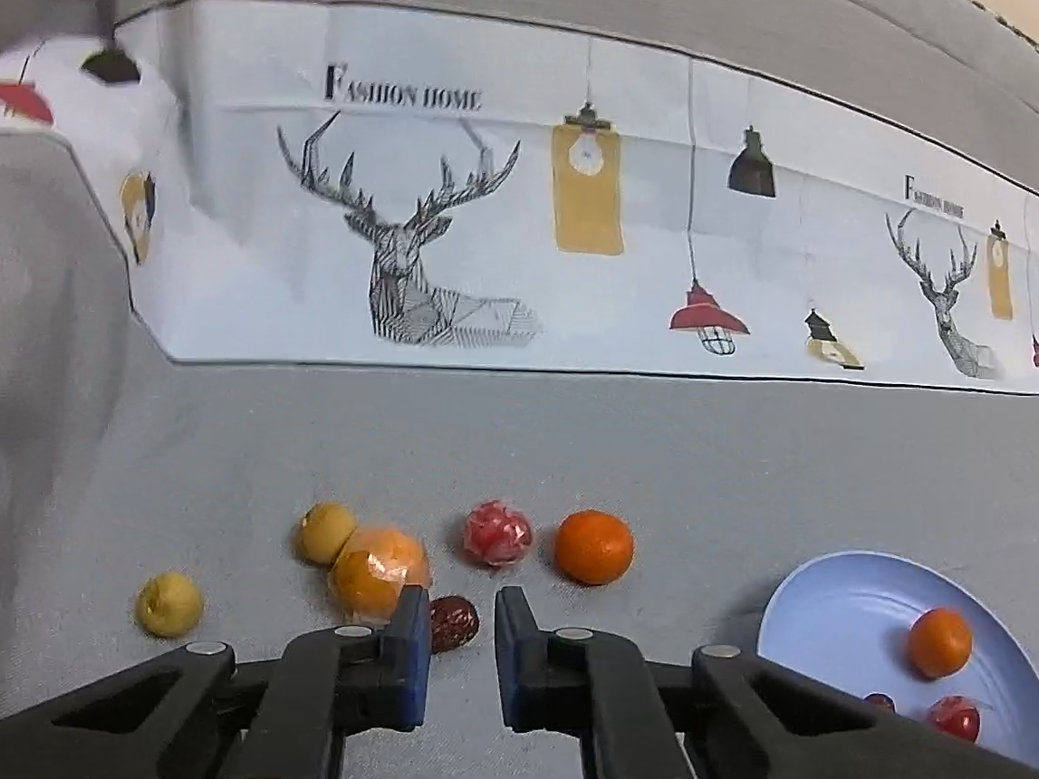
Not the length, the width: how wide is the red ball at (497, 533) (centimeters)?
3.2 cm

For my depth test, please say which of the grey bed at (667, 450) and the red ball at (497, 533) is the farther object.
The grey bed

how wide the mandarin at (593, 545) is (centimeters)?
3.9 cm

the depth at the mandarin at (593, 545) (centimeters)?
30.8 cm

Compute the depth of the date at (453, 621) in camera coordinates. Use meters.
0.266 m

